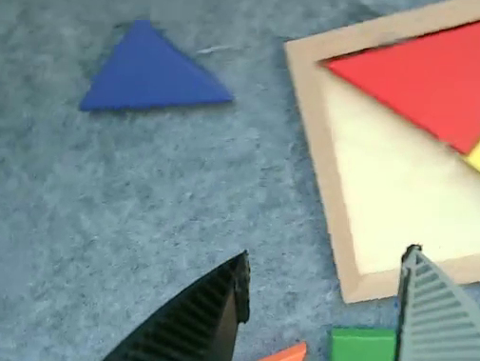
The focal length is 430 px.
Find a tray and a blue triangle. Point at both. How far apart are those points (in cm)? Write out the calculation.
Tray: at (309, 135), depth ≈ 18.0 cm
Blue triangle: at (148, 70), depth ≈ 17.3 cm
Gap across the image ≈ 7.0 cm
Depth gap = 18.0 - 17.3 = 0.7 cm
Total distance = sqrt(gap across the image^2 + depth gap^2) = sqrt(7.0^2 + 0.7^2) = 7.0 cm
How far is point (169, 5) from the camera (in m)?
0.174
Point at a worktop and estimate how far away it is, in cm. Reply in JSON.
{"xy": [110, 212], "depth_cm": 20.6}
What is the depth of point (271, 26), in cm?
17.5
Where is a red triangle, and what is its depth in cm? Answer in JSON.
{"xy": [452, 74], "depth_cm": 16.8}
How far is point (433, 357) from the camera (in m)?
0.082
